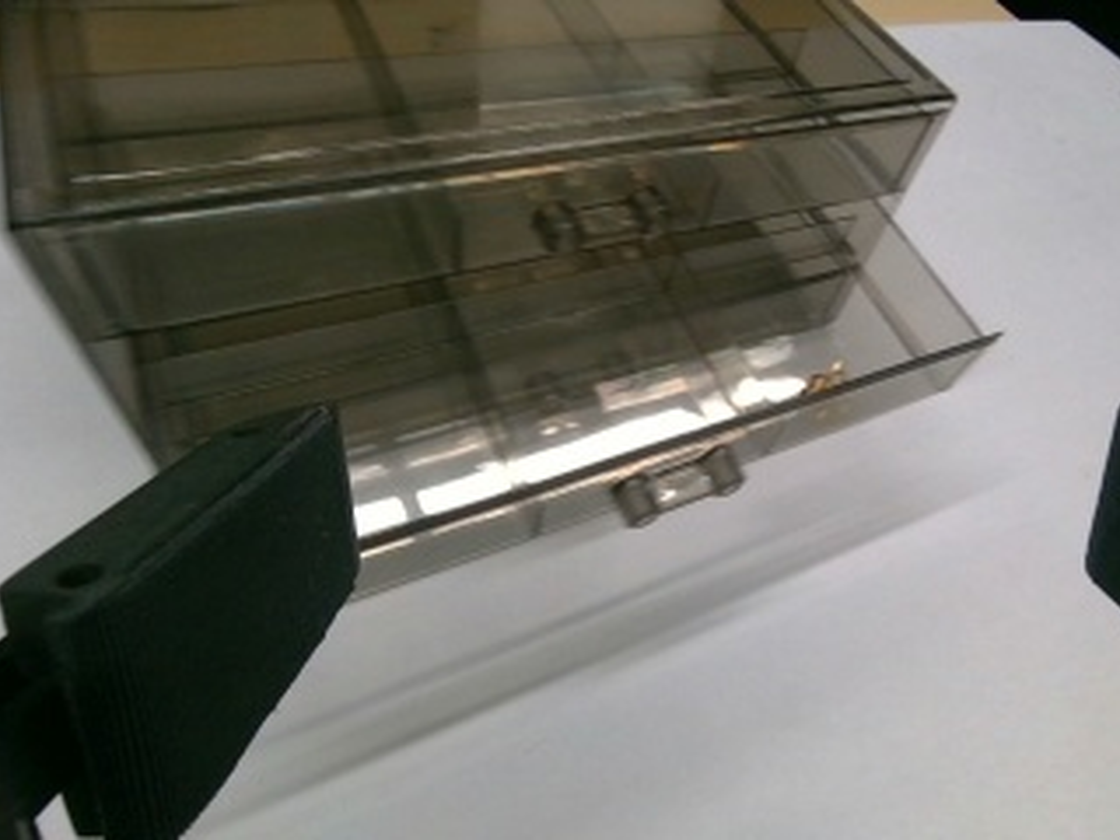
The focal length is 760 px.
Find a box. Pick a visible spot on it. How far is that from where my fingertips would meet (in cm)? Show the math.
Where the fingertips would meet: at (737, 470), depth ≈ 11.4 cm
Box: at (365, 194), depth ≈ 16.2 cm
Ahead = object depth − fingertip depth = 16.2 − 11.4 = 4.8 cm
Right of the fingertips ≈ -7.5 cm
Down from the fingertips ≈ -5.6 cm
Straight-line distance = √(ahead² + right² + down²) = √(4.8² + (-7.5)² + (-5.6)²) = 10.5 cm
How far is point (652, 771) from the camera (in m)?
0.199
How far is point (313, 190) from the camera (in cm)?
15.6
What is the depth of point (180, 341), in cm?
17.1
